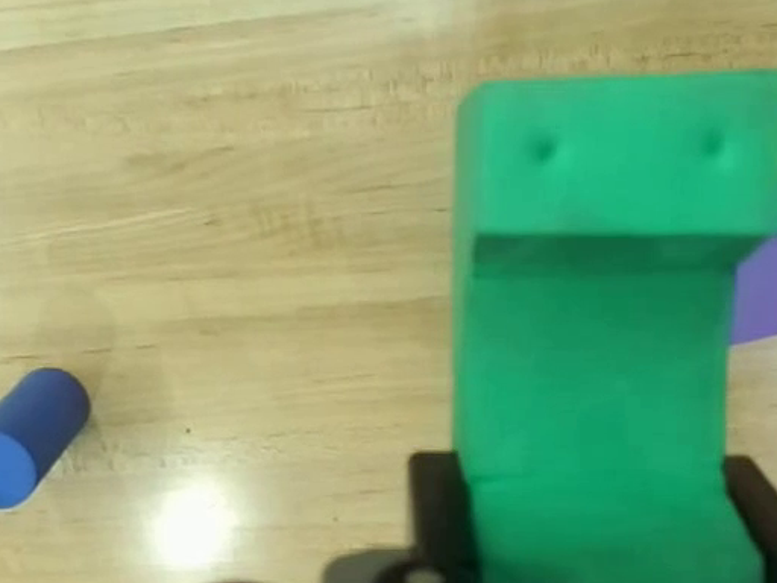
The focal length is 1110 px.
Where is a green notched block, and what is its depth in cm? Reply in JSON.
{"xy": [618, 170], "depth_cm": 13.4}
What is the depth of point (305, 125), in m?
0.496
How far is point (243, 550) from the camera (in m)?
0.579
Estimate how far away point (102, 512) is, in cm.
57.6
